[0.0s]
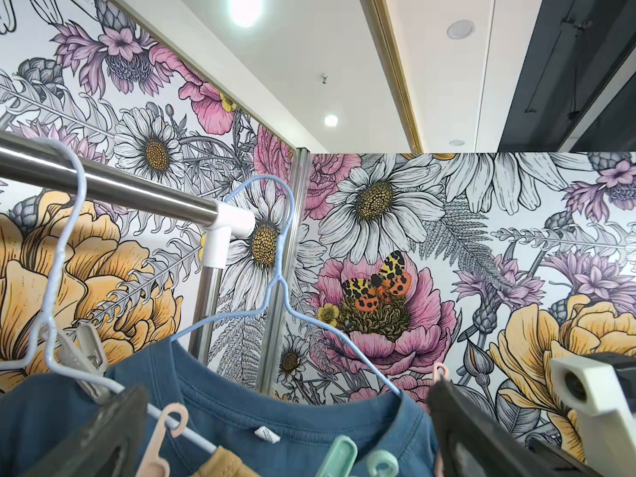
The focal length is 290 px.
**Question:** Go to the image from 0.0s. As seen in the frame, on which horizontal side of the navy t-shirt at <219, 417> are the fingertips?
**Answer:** right

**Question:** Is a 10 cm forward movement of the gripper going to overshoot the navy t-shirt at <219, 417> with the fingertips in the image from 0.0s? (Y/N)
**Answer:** Y

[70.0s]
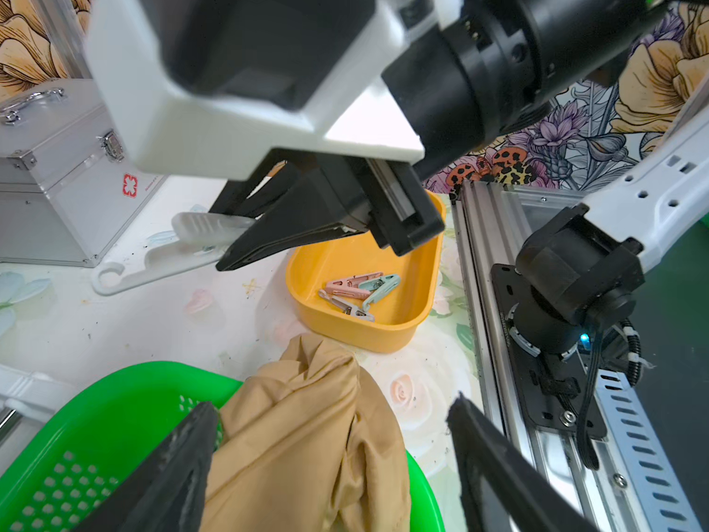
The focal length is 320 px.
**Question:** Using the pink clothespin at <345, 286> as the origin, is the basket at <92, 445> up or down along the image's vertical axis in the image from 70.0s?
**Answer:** down

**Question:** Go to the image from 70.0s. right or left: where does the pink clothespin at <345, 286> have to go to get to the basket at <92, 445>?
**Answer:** left

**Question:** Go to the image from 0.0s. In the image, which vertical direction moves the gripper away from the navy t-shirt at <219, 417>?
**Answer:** up

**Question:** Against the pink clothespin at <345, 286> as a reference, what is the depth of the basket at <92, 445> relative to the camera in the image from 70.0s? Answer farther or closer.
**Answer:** closer

